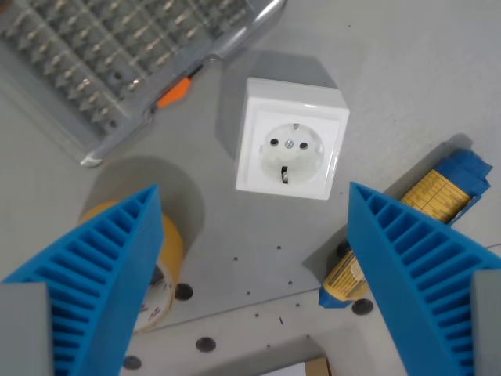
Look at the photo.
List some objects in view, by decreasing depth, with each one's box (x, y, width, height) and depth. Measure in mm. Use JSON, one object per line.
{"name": "yellow tape roll", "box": [78, 201, 106, 133], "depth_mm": 359}
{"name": "blue and yellow battery", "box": [319, 150, 173, 158], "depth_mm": 326}
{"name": "white power socket", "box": [236, 78, 113, 122], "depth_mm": 298}
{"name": "clear plastic organizer case", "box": [0, 0, 286, 167], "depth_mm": 297}

